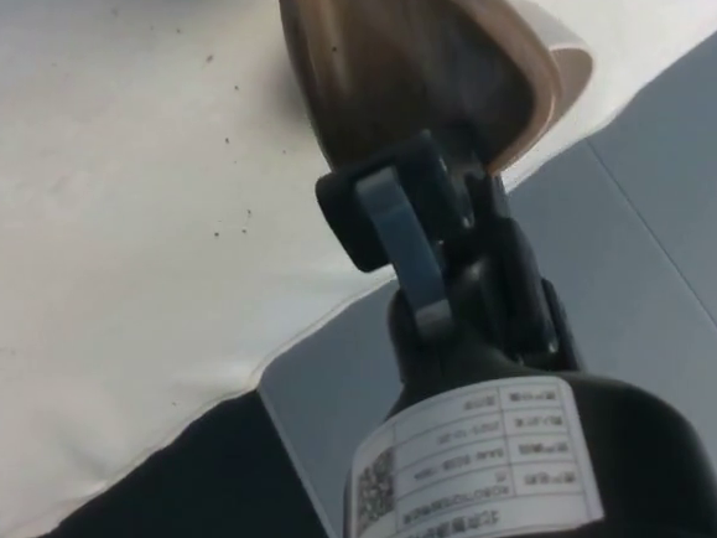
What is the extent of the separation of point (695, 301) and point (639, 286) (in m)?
0.078

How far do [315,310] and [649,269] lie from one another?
2.031ft

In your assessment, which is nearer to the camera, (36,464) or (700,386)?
(36,464)

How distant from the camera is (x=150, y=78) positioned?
10.96 inches

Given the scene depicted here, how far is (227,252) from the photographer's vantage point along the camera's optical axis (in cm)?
45.3

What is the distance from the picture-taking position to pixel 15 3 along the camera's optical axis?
221 millimetres

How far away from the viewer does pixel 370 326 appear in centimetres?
135.6

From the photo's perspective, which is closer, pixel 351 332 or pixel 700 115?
pixel 700 115

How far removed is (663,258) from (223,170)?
0.864m

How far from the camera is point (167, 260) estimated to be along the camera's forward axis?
42.4cm

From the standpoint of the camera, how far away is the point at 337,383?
1.430 metres

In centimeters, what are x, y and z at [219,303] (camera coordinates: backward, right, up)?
(-52.6, -9.7, -2.4)

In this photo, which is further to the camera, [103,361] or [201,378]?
[201,378]

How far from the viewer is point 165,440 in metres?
0.829

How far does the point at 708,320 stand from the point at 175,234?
0.869m

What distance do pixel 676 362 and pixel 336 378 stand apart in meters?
0.612

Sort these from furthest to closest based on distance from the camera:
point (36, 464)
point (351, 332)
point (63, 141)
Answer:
point (351, 332), point (36, 464), point (63, 141)

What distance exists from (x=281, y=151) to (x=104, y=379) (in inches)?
10.56

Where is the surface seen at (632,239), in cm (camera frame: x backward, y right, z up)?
(-109.1, 39.5, 4.2)

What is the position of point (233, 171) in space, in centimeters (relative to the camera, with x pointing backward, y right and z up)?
(-36.9, -6.1, 4.8)

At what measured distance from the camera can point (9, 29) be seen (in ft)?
0.749

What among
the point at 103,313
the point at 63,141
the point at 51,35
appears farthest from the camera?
the point at 103,313

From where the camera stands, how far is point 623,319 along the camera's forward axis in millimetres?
1116
